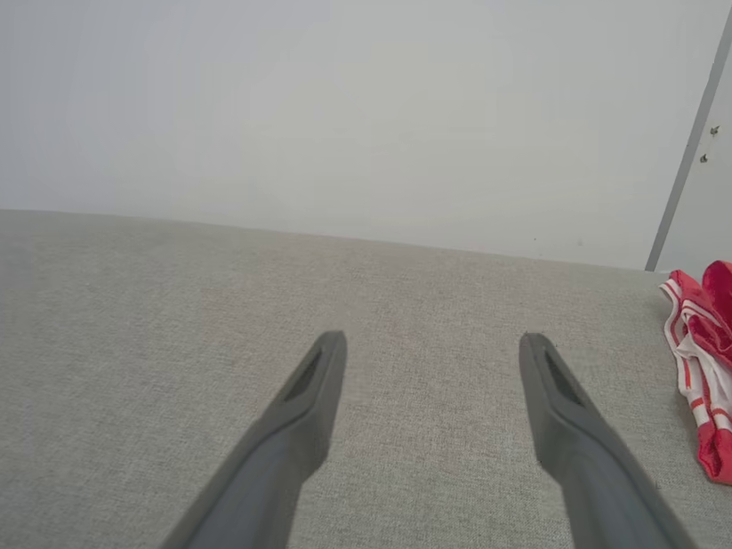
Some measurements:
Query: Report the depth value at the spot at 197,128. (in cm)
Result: Close to 64.5 cm.
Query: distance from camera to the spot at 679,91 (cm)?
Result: Somewhere near 48.0 cm.
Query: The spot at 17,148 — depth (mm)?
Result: It's 719 mm away.
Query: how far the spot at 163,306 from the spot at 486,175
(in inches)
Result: About 16.7 in.
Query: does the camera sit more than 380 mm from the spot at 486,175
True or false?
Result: True.
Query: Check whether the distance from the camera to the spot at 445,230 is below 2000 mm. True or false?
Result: True.
